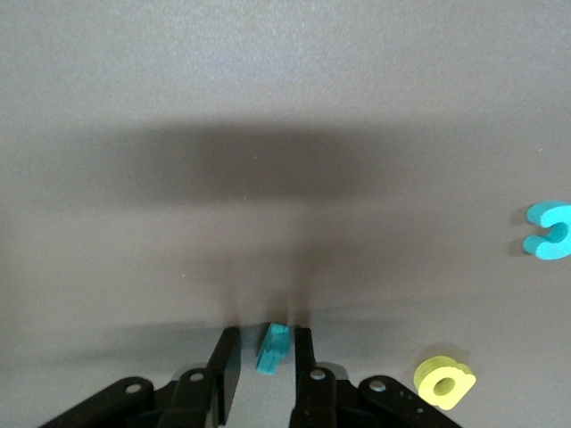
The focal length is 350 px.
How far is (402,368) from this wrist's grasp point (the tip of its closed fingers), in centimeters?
6.9

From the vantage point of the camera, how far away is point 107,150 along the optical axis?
127mm

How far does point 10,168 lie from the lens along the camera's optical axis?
127mm

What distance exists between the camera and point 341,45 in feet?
0.393

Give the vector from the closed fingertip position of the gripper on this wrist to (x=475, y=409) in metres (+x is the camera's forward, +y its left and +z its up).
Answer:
(0.020, -0.111, -0.041)

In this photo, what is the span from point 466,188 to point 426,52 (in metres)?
0.056

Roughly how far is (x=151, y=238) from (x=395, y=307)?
111 mm

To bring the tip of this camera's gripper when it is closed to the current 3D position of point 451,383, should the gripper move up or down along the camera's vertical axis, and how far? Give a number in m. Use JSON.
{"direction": "down", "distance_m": 0.021}

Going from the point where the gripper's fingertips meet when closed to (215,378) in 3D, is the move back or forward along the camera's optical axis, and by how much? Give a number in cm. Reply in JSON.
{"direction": "back", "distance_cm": 4.5}

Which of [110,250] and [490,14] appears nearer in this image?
[490,14]

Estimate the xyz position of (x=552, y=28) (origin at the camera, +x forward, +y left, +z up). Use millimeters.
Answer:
(122, -94, 67)

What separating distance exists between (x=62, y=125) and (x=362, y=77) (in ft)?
0.358

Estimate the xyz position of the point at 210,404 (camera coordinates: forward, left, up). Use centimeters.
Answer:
(9.9, 2.3, -5.4)

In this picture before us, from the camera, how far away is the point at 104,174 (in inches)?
5.11

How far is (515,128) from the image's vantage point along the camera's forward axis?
133mm

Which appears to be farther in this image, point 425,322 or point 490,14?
point 425,322

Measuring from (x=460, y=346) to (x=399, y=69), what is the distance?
13.3cm

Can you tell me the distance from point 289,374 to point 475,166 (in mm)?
126

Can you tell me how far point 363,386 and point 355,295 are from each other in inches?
1.93

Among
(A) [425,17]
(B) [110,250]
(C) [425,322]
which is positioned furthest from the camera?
(C) [425,322]

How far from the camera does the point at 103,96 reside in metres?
0.121

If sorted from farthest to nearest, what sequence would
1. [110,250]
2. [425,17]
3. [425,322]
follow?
1. [425,322]
2. [110,250]
3. [425,17]

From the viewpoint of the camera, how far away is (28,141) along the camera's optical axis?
4.89 inches

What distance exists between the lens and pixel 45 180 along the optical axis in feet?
0.424

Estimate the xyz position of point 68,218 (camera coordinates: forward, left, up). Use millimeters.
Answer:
(135, 86, 0)

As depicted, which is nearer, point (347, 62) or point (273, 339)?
point (347, 62)

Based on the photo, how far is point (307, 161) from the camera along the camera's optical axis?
133mm
